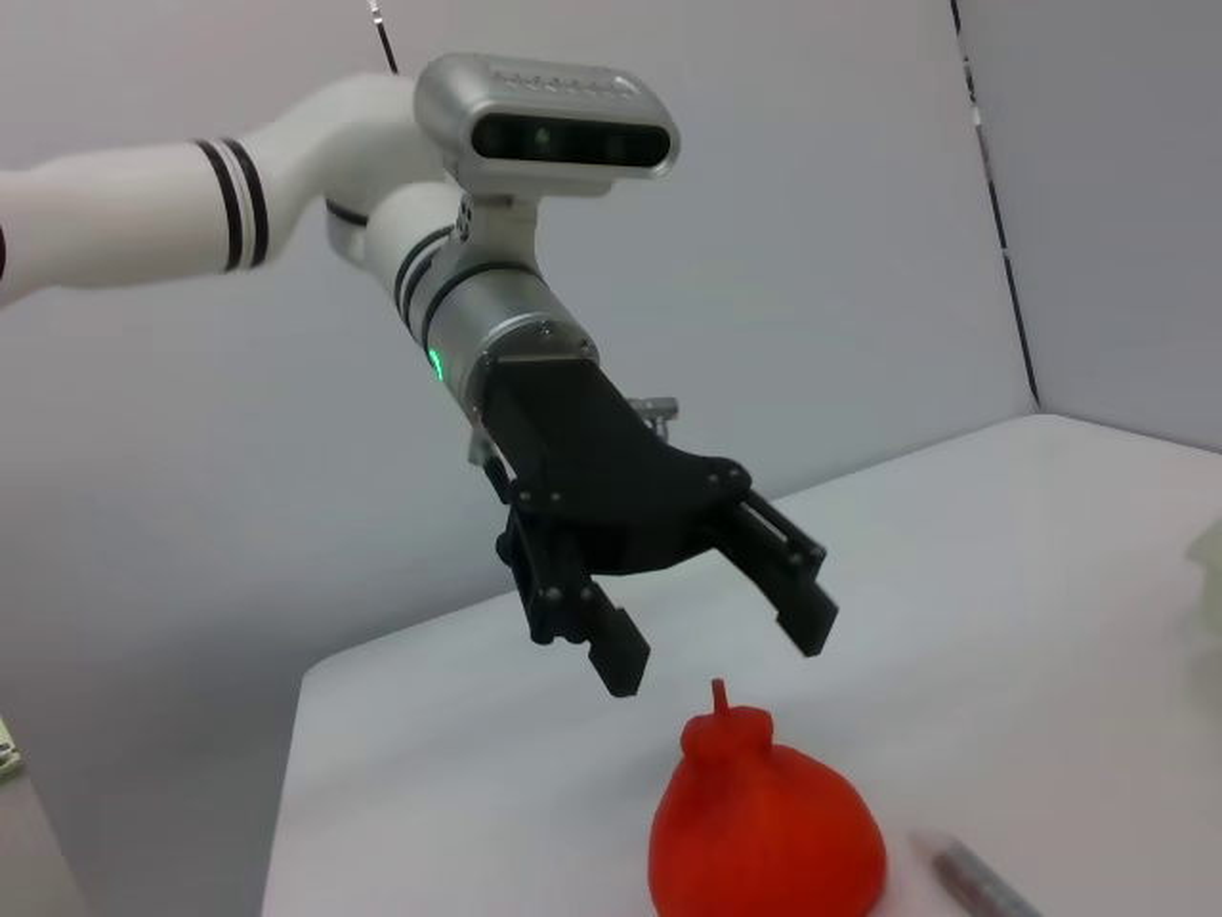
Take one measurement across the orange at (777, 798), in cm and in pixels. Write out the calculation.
Real size ≈ 7.0 cm
Edges: (661, 798), (862, 798)
Size in pixels = 862 - 661 = 201 px
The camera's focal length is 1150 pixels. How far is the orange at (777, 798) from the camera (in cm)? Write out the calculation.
Distance from the camera = focal length × real size / size in pixels = 1150 × 7.0 / 201 = 40.0 cm
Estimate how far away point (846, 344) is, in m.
0.90
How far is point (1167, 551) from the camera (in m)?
0.62
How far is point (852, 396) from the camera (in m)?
0.91
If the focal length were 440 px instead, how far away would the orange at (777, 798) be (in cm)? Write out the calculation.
Distance from the camera = focal length × real size / size in pixels = 440 × 7.0 / 201 = 15.3 cm
